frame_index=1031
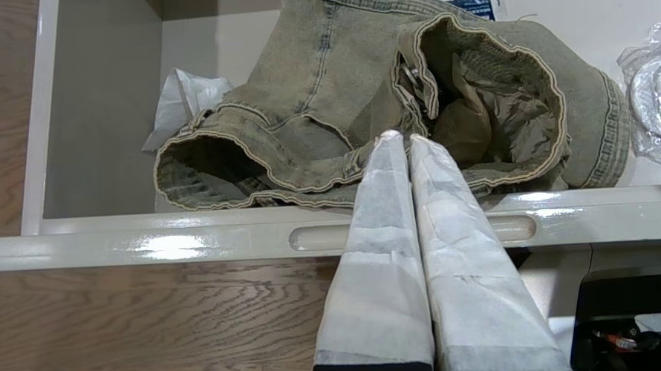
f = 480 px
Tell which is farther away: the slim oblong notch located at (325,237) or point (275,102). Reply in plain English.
For the slim oblong notch located at (325,237) versus point (275,102), the deeper object is point (275,102).

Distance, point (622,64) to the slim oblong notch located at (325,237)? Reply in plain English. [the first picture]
The 3D distance between point (622,64) and the slim oblong notch located at (325,237) comes to 0.355 m.

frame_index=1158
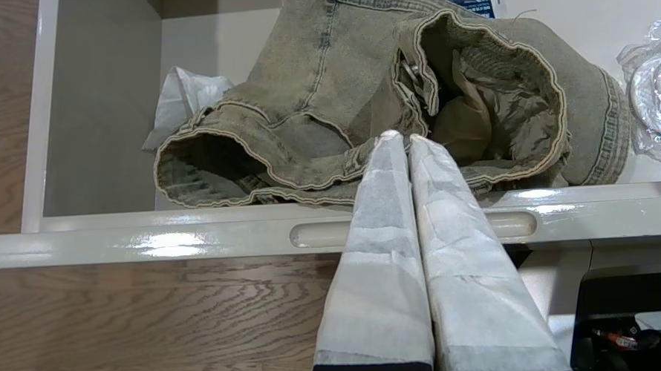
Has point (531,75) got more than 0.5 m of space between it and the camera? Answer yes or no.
no

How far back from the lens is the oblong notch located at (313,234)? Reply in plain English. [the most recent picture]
Relative to the camera, the oblong notch located at (313,234) sits at a depth of 0.296 m.

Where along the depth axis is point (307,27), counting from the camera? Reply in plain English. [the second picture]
In camera coordinates, point (307,27) has a depth of 0.443 m.

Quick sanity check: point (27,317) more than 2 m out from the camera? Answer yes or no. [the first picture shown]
no

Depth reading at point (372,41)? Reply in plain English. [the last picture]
The depth of point (372,41) is 0.434 m.

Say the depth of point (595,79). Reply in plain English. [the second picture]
Point (595,79) sits 0.383 m from the camera.

